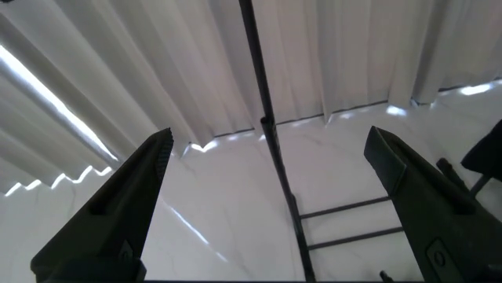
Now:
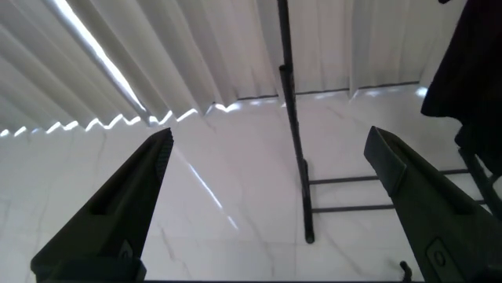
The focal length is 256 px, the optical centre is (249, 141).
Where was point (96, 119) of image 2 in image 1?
[62, 175]
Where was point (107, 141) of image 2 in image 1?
[77, 197]
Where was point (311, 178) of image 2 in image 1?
[301, 213]
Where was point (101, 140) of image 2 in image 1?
[70, 196]
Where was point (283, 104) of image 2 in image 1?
[261, 137]
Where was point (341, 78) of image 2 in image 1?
[314, 104]
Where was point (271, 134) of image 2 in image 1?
[254, 170]
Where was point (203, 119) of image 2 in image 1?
[180, 162]
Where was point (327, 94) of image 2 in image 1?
[303, 121]
